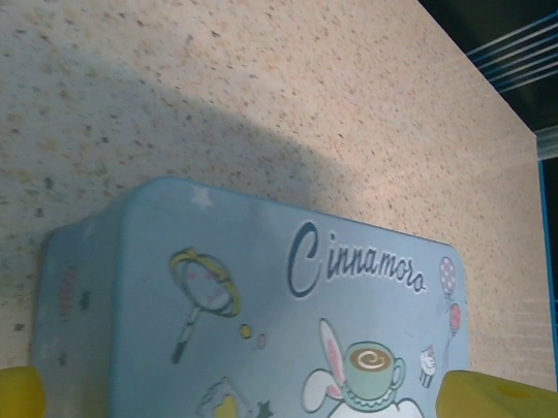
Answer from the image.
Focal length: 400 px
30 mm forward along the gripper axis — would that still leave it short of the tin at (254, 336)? no
